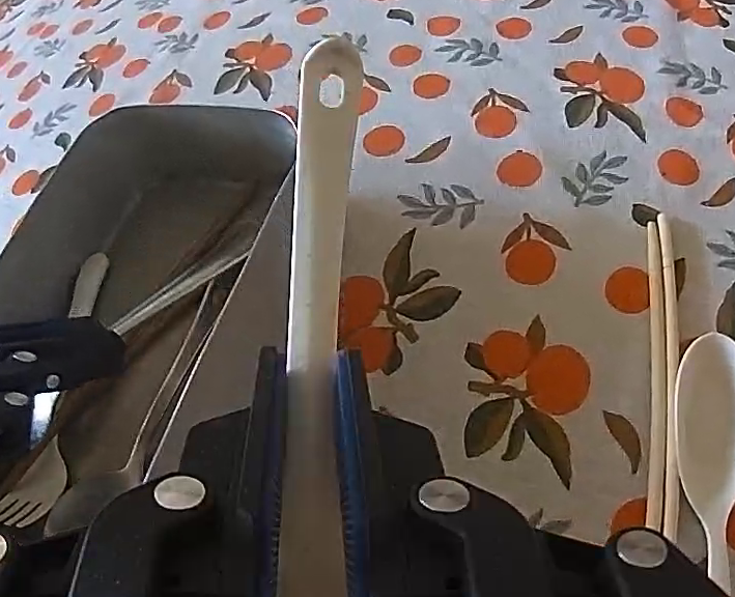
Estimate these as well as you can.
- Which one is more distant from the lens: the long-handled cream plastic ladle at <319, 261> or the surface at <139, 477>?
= surface at <139, 477>
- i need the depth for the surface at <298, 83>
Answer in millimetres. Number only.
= 350
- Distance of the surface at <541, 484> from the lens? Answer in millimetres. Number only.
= 212
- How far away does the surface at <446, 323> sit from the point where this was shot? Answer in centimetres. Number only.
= 25.2
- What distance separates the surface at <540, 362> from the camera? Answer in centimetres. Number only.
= 23.6
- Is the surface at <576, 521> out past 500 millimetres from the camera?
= no
